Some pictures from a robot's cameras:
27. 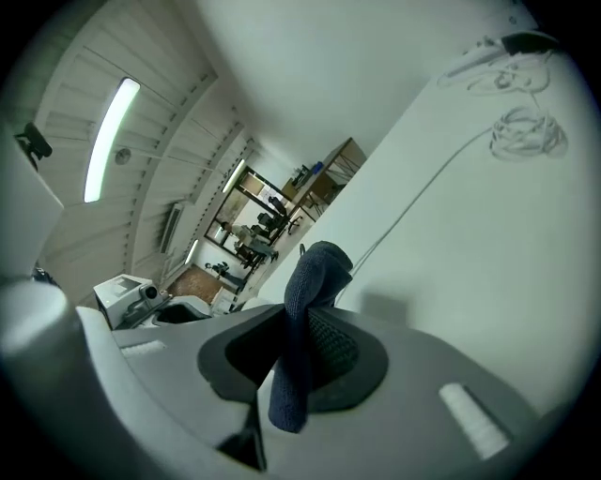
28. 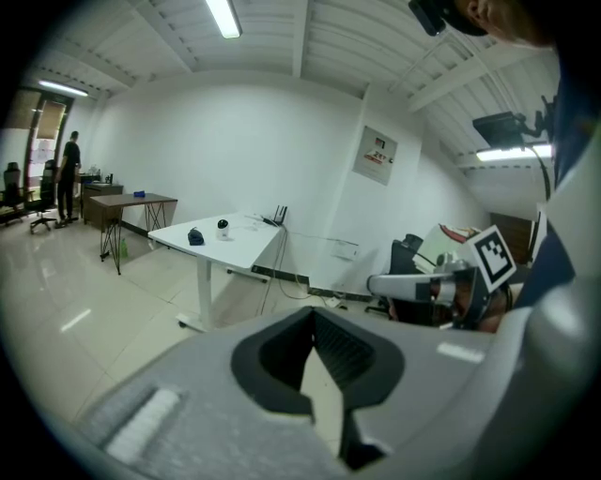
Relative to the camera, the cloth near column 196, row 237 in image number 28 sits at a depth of 56 cm.
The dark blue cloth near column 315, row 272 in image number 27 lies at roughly 10 cm from the camera.
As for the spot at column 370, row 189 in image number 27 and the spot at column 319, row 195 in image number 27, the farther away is the spot at column 319, row 195 in image number 27.
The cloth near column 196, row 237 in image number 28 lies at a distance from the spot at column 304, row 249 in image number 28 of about 132 cm.
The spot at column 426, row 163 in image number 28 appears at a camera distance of 159 cm.
